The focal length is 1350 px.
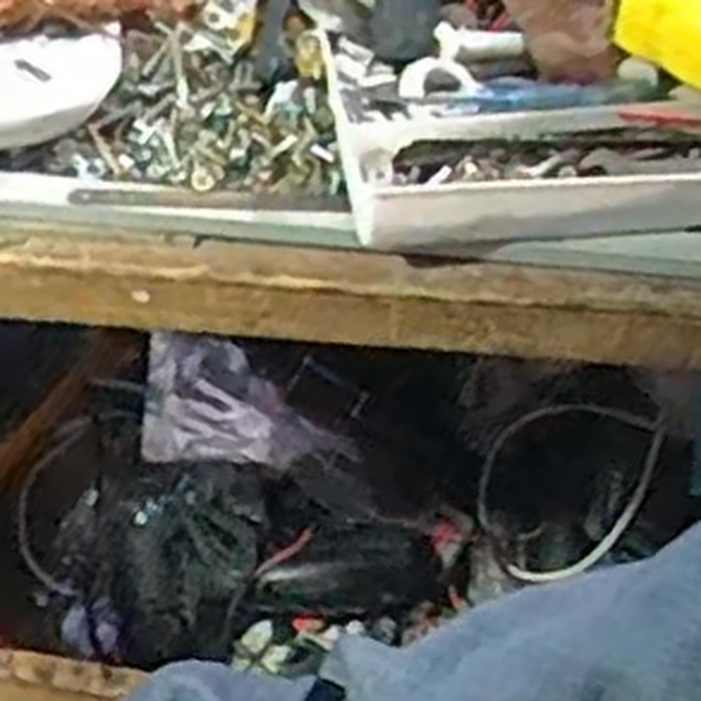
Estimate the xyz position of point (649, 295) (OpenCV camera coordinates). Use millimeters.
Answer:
(113, -21, 504)

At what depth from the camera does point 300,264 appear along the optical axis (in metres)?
0.51

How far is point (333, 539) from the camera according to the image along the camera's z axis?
0.82m

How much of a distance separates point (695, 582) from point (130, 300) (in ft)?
0.96

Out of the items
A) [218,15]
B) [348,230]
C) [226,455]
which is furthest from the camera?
[226,455]

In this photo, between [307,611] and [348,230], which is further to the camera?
[307,611]

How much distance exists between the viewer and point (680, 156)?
0.51 metres

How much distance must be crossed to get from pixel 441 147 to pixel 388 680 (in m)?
0.26

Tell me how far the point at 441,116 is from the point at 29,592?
46.0 centimetres

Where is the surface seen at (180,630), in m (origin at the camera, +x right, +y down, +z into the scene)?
(-0.103, 0.171, 0.831)

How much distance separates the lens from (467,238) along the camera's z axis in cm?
50.4

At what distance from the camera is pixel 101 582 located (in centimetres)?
84.0

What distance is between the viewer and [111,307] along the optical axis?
529 millimetres

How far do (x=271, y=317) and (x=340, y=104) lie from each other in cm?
8.9

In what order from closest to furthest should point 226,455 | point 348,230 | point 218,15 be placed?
point 348,230, point 218,15, point 226,455

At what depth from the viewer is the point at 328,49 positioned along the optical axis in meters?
0.56

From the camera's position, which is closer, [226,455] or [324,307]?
[324,307]

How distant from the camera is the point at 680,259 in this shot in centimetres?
50.8

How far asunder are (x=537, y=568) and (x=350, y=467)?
5.16 inches

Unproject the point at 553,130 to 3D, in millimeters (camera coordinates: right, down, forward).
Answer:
(78, -85, 515)

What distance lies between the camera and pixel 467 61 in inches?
21.44

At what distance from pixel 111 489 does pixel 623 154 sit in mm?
457
